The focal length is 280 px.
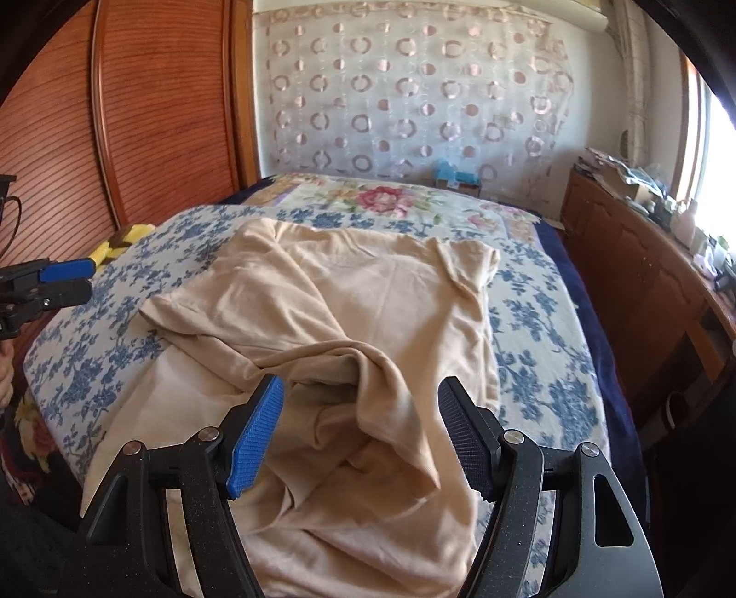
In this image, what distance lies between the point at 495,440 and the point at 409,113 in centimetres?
209.3

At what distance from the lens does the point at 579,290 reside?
73.3 cm

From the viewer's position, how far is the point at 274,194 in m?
1.143

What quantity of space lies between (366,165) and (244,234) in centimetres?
194.6

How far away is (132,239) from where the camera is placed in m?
0.560

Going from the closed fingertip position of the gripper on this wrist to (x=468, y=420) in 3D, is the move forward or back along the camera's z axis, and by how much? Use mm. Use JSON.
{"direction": "back", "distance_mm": 47}

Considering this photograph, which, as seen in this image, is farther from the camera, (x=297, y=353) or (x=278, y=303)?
(x=278, y=303)

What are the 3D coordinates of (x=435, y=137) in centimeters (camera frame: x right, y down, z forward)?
(53.1, -117.4, 169.0)

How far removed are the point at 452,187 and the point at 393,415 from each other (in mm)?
1849

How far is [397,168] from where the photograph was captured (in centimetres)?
191.0

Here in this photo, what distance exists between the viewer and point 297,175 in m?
1.364

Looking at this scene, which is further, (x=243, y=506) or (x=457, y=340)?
(x=457, y=340)

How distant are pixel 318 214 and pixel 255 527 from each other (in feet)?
1.338

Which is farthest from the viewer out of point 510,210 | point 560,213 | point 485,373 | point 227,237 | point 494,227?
point 560,213

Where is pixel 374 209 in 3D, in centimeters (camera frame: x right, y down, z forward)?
(5.9, -38.4, 109.9)

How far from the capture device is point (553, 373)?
19.6 centimetres

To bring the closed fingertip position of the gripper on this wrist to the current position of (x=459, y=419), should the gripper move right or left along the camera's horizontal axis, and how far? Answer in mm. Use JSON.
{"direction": "right", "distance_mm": 33}

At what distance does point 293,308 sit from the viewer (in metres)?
0.206

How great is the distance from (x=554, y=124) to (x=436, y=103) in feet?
2.812

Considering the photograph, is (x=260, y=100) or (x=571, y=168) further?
(x=260, y=100)

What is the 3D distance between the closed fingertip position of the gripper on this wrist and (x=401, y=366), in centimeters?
6.9

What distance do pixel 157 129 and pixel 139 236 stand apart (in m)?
0.512

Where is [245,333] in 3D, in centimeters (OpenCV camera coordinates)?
(-8.2, 2.1, 19.1)

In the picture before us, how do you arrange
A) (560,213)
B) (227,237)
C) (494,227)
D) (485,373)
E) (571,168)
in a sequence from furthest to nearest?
(560,213) > (571,168) > (494,227) > (227,237) > (485,373)

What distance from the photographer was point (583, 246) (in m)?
1.352

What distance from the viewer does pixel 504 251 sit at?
0.347 m

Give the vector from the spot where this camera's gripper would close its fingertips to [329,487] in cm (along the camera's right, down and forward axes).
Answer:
(-1.8, 6.4, 0.4)
